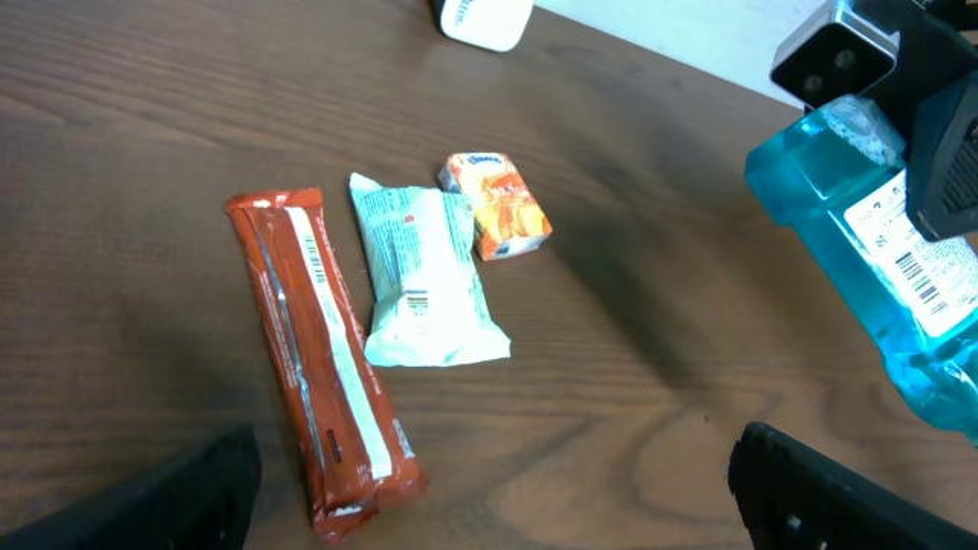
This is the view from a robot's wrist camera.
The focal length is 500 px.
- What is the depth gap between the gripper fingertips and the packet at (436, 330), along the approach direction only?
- 5.6 in
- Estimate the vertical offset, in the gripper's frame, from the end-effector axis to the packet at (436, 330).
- 2.5 in down
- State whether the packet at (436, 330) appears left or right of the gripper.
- Left
